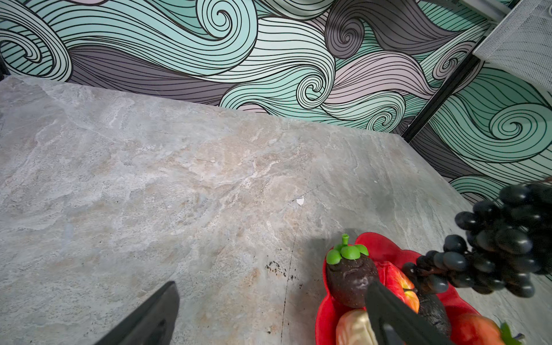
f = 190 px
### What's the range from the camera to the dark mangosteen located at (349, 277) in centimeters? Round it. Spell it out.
Twenty-two centimetres

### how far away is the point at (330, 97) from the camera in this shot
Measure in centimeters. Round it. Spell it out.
Sixty-three centimetres

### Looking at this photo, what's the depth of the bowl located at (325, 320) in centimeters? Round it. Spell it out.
Twenty-two centimetres

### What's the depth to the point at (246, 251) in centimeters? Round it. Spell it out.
Twenty-nine centimetres

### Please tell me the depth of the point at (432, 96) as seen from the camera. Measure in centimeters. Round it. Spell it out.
Seventy-two centimetres

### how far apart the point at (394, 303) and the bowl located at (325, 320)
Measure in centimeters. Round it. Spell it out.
Eighteen centimetres

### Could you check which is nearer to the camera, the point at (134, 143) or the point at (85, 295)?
The point at (85, 295)

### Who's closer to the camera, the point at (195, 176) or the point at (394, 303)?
The point at (394, 303)

